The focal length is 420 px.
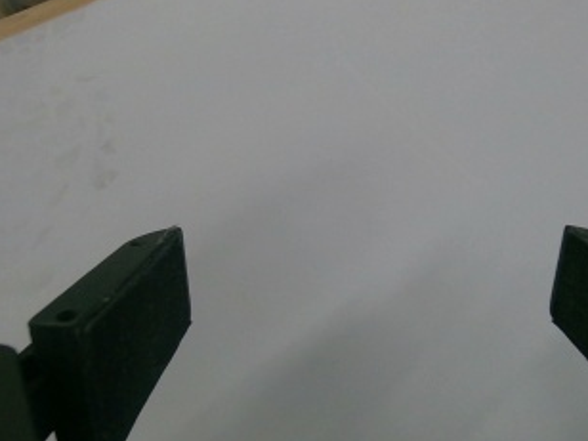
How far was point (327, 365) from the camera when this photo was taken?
13.5 cm

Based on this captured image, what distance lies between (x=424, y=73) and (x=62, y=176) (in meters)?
0.190

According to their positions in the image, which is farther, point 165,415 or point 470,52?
point 470,52

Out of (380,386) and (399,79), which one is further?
(399,79)

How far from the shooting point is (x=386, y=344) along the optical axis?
0.444ft

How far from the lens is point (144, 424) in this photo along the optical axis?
0.445ft

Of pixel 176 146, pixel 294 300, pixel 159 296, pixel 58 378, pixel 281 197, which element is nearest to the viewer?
pixel 58 378

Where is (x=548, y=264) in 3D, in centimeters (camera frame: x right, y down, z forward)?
(9.1, 1.6, 14.1)

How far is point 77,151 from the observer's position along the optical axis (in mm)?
220

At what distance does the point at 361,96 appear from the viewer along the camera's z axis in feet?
0.686

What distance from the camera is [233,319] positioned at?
151 millimetres

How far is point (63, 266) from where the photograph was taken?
0.178m

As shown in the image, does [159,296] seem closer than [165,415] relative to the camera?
Yes

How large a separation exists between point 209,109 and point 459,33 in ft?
0.478

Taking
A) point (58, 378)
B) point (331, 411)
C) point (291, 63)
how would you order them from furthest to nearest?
point (291, 63), point (331, 411), point (58, 378)

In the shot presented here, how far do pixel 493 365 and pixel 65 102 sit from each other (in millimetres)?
254

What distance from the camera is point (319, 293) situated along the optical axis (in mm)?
151

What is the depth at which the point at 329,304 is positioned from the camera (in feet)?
0.483

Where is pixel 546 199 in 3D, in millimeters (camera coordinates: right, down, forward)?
(100, -8, 156)

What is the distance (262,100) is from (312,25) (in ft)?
0.234

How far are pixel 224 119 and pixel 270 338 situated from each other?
0.395 ft

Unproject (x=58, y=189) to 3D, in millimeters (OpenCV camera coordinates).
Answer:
(-112, -15, 206)

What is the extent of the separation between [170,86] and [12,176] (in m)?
0.092
